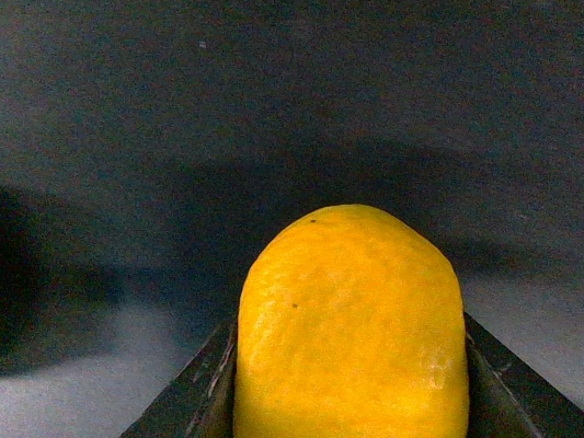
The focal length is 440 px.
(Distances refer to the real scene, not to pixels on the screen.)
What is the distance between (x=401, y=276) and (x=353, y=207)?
0.020m

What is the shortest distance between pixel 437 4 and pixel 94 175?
117 mm

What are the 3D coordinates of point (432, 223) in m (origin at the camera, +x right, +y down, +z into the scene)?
(0.043, 0.002, 0.131)

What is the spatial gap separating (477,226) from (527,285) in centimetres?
2.4

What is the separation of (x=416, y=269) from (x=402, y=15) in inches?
3.51

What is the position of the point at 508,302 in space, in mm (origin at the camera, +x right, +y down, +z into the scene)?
(66, 26, 130)

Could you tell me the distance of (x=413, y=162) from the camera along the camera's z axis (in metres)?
0.132

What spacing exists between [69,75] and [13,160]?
0.101ft

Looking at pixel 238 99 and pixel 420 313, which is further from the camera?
pixel 238 99

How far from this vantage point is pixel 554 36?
13.3 centimetres

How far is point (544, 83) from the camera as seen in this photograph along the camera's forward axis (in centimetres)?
13.3

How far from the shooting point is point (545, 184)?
5.20 inches

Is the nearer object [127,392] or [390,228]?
[390,228]

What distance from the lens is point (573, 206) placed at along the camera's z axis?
132 mm

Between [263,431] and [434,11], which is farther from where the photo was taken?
[434,11]

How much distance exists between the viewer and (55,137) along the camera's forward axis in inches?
5.25

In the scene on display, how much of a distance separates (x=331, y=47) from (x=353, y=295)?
0.086 metres

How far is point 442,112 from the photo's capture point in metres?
0.133

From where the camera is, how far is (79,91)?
133mm

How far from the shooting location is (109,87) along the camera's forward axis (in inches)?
5.25

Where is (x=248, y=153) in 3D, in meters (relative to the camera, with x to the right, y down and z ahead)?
(-0.013, -0.019, 0.132)
